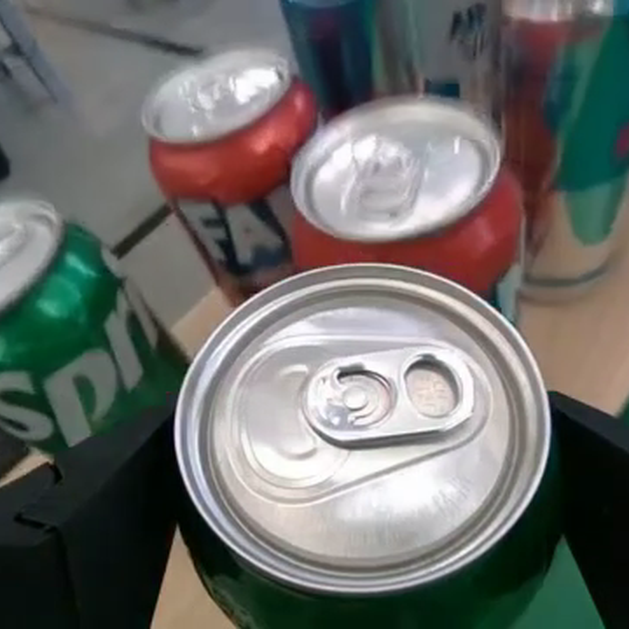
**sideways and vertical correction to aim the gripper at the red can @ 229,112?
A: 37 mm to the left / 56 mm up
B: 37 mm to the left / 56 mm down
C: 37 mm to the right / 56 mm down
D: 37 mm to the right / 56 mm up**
A: 37 mm to the left / 56 mm up

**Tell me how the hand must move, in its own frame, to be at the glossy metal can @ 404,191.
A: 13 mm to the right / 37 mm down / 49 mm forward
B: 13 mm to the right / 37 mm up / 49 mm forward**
B: 13 mm to the right / 37 mm up / 49 mm forward

